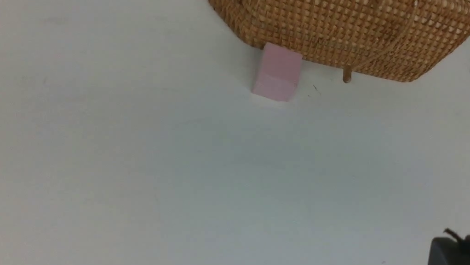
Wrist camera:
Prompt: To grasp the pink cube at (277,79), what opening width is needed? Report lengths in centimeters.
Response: Approximately 3.6 cm

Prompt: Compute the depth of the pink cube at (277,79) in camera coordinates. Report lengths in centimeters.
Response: Approximately 36.7 cm

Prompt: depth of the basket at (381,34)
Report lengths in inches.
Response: Approximately 14.6 in

